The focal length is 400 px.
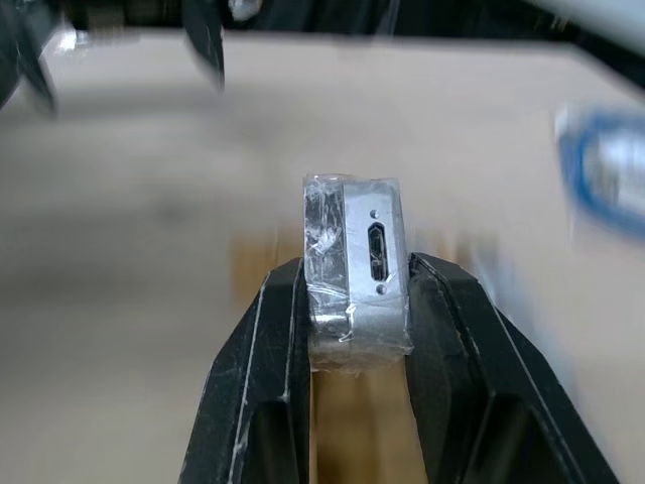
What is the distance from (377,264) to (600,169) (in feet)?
1.14

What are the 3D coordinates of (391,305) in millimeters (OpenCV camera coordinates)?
(15, 13, 82)

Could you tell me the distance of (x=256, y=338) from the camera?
0.217 feet

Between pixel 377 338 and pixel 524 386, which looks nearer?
pixel 524 386

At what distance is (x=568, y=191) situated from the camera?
0.36 metres

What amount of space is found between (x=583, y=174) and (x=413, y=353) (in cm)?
34.9

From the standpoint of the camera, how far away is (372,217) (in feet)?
0.29

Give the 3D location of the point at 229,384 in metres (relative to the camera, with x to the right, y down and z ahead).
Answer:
(-0.014, 0.022, 0.061)

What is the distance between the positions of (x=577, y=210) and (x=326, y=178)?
1.116ft

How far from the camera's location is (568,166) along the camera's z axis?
36.7 centimetres

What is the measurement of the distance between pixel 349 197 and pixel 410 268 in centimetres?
2.1

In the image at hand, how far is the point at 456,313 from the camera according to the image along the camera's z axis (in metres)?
0.07

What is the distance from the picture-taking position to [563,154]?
38.5cm

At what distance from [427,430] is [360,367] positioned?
25 mm

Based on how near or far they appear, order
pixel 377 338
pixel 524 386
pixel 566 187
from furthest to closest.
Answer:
pixel 566 187
pixel 377 338
pixel 524 386

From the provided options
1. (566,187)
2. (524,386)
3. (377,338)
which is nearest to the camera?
(524,386)

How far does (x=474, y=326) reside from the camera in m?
0.07

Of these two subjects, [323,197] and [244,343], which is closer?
[244,343]

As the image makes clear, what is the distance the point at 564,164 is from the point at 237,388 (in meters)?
0.42

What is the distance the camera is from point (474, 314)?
6.7 centimetres

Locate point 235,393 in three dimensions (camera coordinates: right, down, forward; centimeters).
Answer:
(-1.2, 2.3, 5.9)

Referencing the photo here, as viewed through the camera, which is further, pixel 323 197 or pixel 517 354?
pixel 323 197

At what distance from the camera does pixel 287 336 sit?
0.07 meters
